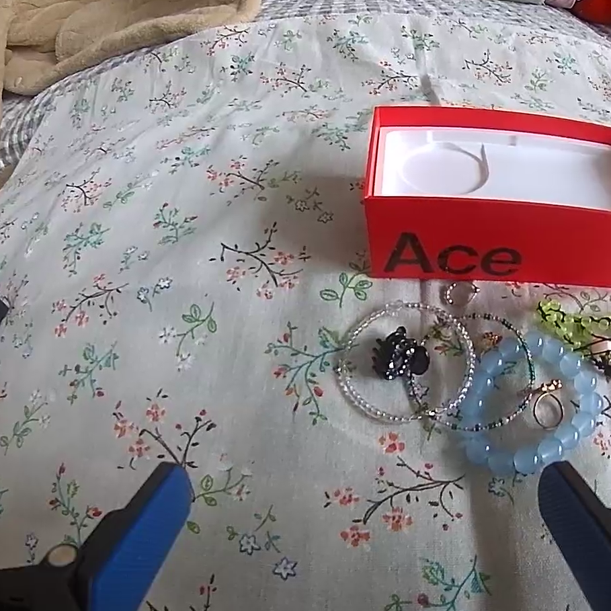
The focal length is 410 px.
the small black beaded ornament seen at (399,355) est. width (mm): 25
the red box seen at (437,216) depth (from camera) (mm): 181
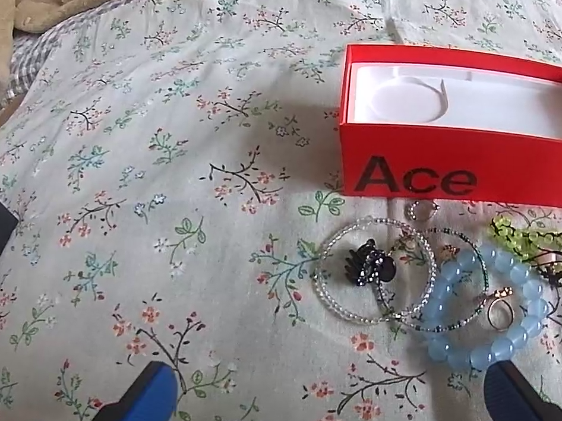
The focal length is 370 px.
the red box seen at (417,160) depth (from camera) (mm): 191
